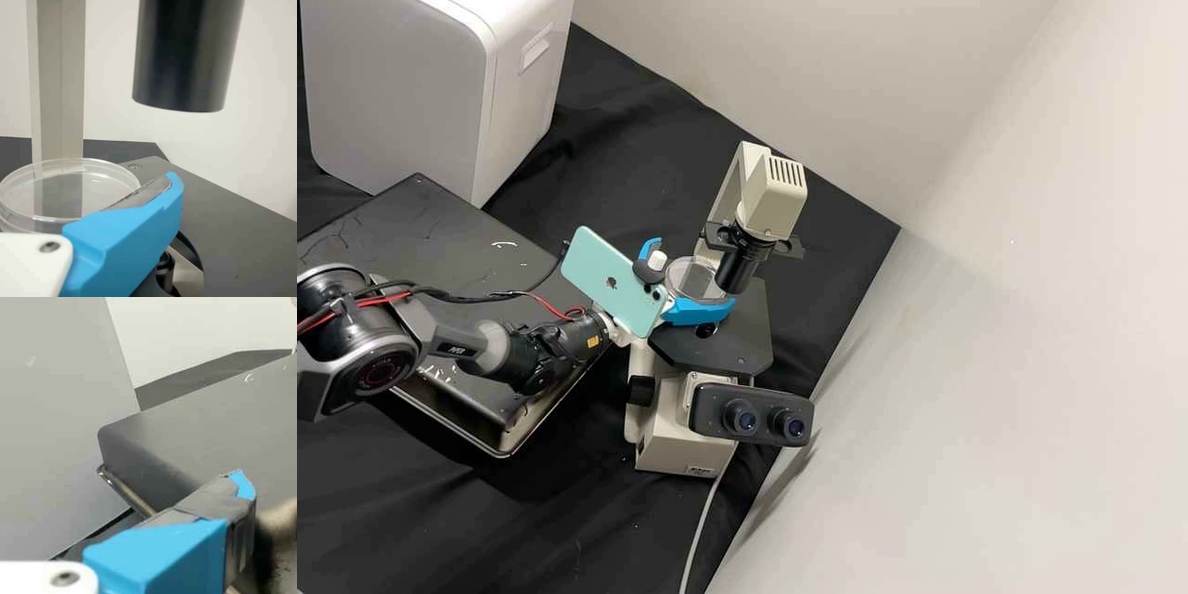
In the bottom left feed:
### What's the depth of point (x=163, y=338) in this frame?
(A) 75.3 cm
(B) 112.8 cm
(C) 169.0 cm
(C) 169.0 cm

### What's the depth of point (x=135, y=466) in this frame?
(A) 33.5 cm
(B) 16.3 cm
(A) 33.5 cm

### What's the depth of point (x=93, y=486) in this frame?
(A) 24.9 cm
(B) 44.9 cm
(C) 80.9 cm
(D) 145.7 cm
(B) 44.9 cm

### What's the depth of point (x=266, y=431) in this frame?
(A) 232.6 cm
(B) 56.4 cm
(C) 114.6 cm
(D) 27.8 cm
(D) 27.8 cm

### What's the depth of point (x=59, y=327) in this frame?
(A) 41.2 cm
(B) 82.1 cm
(A) 41.2 cm

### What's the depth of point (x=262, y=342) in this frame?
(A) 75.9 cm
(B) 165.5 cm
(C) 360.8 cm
(B) 165.5 cm

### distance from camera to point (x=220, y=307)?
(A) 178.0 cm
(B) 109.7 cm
(A) 178.0 cm

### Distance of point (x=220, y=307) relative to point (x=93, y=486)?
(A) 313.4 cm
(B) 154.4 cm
(B) 154.4 cm

